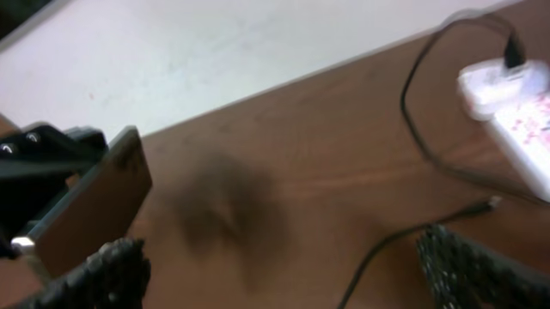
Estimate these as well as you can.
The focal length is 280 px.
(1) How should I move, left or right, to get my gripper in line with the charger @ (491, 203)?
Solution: Right
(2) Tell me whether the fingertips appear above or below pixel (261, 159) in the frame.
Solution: Below
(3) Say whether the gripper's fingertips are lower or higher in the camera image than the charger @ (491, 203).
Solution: Lower
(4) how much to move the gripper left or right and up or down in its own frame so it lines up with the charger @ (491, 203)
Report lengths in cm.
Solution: Right: 21cm, down: 8cm
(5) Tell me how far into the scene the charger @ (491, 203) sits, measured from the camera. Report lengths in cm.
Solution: About 27cm
